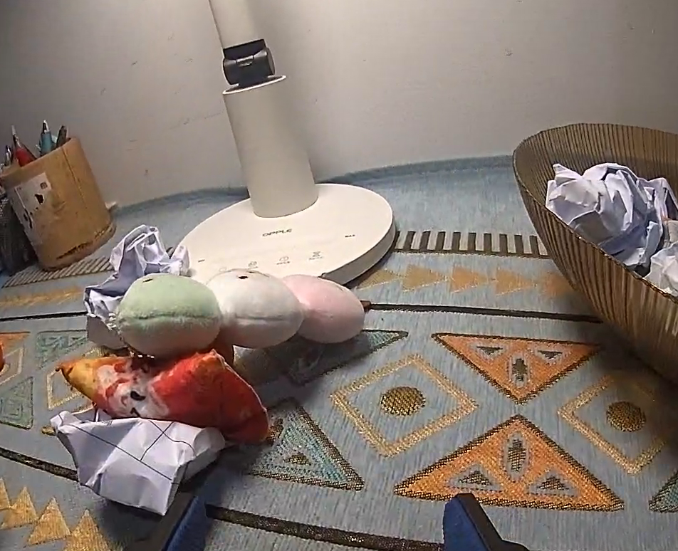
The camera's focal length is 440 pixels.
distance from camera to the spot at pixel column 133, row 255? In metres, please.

Roughly 0.245 m.

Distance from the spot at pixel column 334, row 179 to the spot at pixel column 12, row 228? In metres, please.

Roughly 0.384 m.

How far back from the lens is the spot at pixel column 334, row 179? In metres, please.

Roughly 0.384 m.

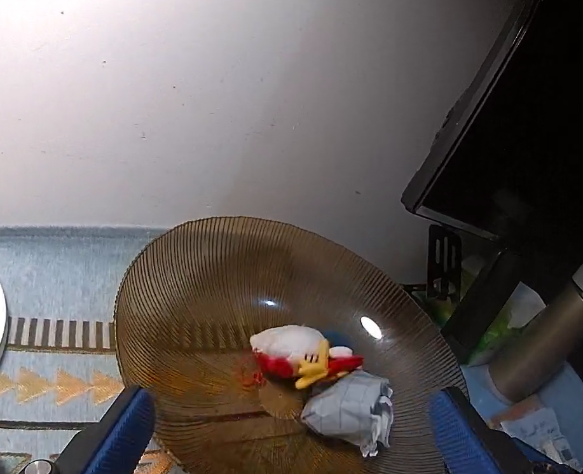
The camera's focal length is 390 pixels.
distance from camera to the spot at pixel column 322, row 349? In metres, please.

Roughly 0.271 m.

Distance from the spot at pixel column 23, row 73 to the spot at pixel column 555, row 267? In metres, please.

Roughly 0.562 m.

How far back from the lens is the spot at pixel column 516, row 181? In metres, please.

Roughly 0.293 m.

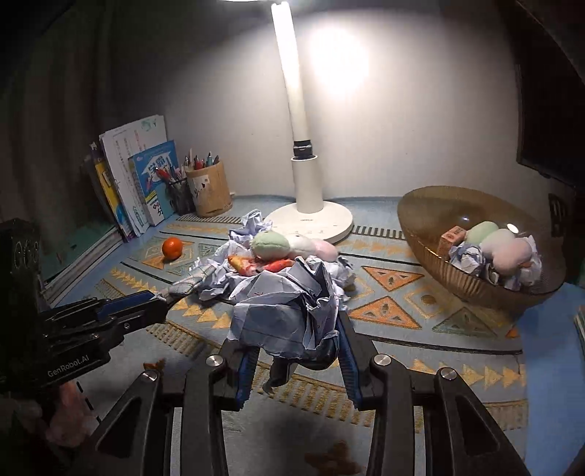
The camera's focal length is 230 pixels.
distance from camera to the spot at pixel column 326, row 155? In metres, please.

Roughly 0.407 m.

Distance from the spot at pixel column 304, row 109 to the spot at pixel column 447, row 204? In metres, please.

Roughly 0.295 m.

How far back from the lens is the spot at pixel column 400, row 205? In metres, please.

Roughly 0.277 m.

